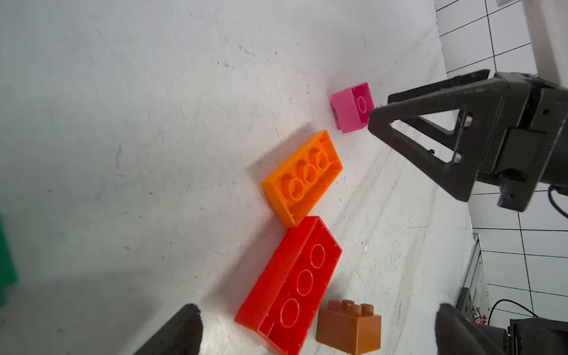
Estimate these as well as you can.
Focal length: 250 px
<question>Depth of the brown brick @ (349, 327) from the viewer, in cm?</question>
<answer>15.6 centimetres</answer>
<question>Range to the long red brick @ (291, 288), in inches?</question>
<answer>5.4 inches</answer>
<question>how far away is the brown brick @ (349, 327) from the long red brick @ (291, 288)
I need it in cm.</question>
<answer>5.2 centimetres</answer>
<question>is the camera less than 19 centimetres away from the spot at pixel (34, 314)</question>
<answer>Yes</answer>
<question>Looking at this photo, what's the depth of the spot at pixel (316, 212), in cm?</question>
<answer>18.2 centimetres</answer>
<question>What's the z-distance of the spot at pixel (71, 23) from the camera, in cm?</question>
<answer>10.1 centimetres</answer>
